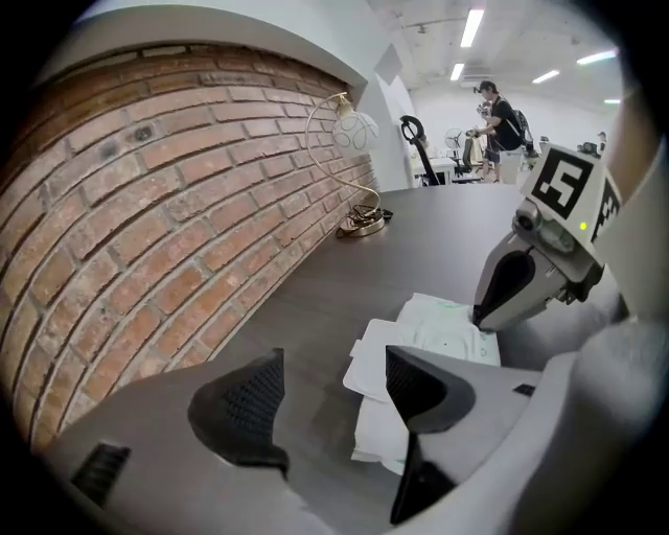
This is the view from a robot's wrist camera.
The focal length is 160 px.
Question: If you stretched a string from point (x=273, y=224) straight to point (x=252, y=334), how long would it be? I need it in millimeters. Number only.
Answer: 275

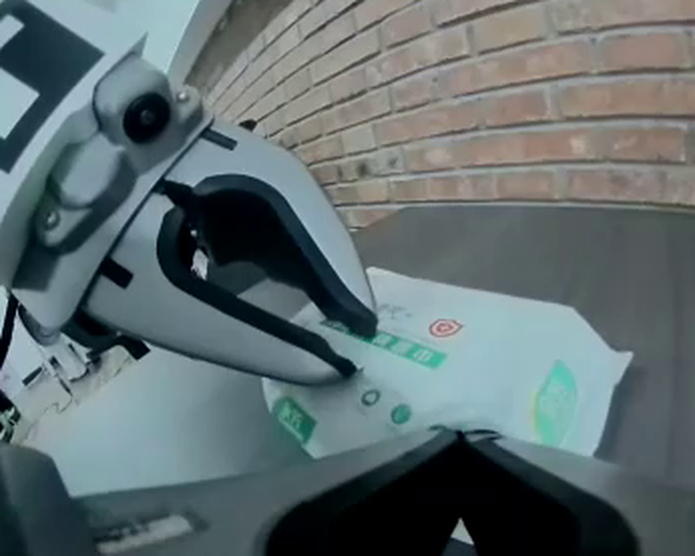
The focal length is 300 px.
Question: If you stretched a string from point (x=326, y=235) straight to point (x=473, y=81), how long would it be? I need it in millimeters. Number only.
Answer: 436

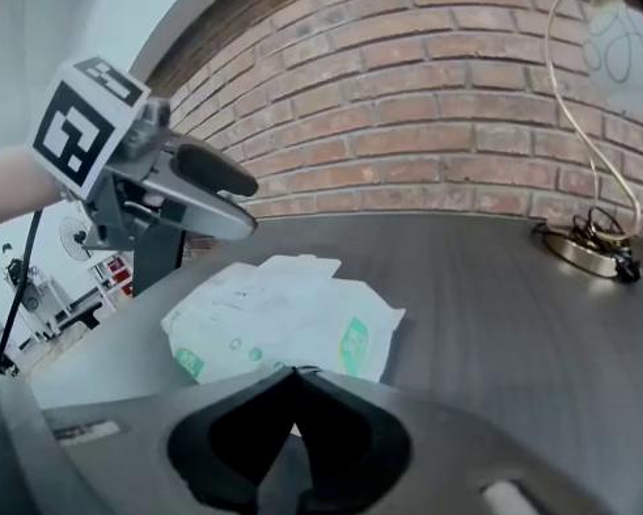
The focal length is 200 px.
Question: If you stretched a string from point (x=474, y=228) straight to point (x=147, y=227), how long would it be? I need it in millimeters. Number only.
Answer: 459

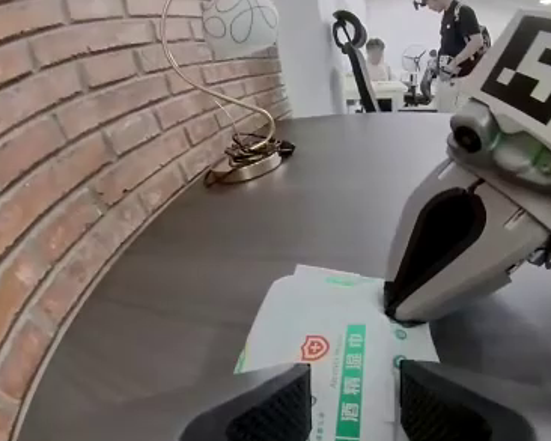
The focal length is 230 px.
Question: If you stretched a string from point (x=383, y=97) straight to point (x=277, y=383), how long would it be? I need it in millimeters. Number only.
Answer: 1853

